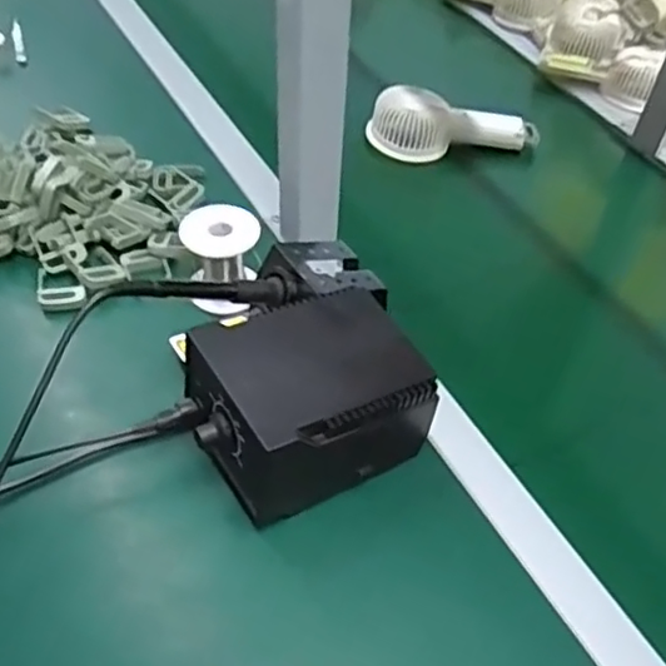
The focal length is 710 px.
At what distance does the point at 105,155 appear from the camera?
73.5cm

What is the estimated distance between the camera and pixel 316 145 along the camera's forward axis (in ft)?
2.063

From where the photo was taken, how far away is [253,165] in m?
0.839

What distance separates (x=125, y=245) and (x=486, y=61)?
609mm

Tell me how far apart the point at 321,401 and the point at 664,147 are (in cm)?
58.7

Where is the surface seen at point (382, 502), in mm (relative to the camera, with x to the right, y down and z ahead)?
(37, 129, 510)

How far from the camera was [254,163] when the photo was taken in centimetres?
84.6

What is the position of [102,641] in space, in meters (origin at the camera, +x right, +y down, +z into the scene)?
(-0.161, 0.215, 0.456)

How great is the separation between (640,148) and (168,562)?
693mm

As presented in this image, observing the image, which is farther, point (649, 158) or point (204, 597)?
point (649, 158)

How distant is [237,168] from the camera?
0.822 m

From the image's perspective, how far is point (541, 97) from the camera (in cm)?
98.5

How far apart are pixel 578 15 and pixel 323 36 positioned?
51.7 centimetres

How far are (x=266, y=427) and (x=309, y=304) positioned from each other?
4.61 inches

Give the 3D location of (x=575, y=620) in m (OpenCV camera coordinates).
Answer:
(0.164, 0.195, 0.444)

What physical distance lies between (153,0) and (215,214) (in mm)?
1790

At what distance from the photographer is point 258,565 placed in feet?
1.625

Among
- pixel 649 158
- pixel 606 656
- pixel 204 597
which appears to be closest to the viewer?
pixel 606 656

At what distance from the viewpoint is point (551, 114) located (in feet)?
3.199

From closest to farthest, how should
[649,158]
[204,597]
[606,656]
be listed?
[606,656] < [204,597] < [649,158]

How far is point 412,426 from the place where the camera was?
1.635 ft
